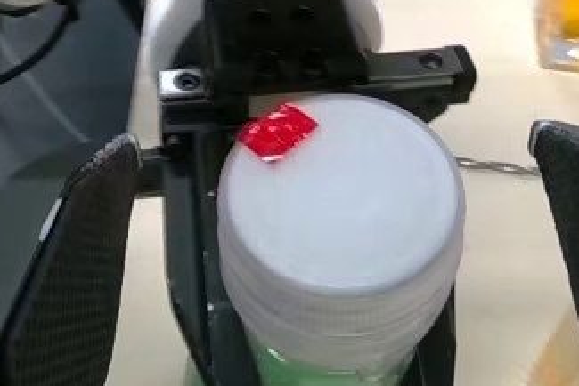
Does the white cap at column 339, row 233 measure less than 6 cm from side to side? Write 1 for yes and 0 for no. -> 1
